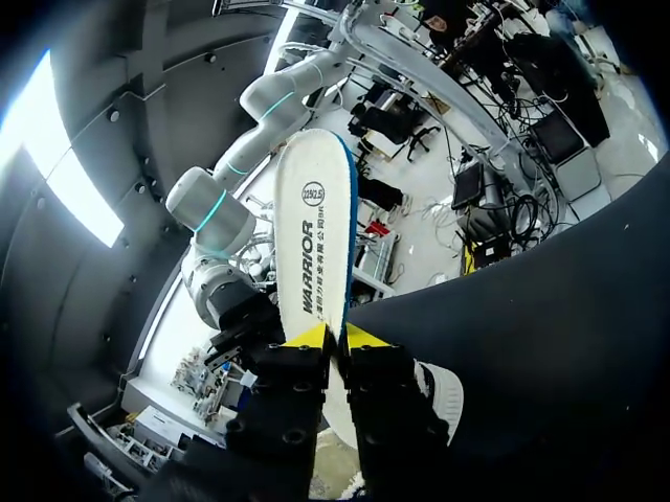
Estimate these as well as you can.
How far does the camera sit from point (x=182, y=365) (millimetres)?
Roughly 2961 mm
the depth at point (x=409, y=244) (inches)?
Roughly 74 in
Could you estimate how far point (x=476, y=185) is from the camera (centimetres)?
Roughly 84 cm
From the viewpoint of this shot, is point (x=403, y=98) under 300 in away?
Yes
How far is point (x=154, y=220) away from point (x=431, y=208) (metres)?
Roughly 4.17 m
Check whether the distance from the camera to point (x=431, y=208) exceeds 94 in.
No
